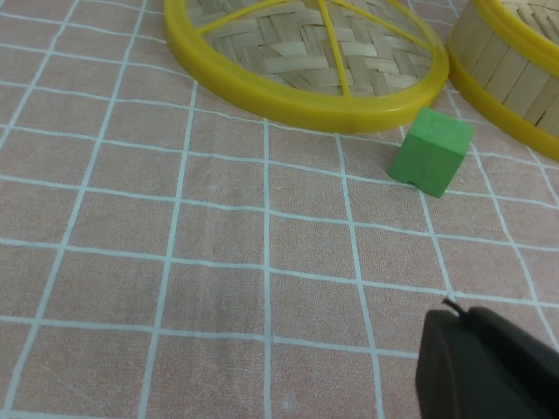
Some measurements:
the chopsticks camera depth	Chopsticks not found
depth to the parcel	Not in view
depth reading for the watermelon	Can't see any watermelon
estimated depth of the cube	0.311 meters
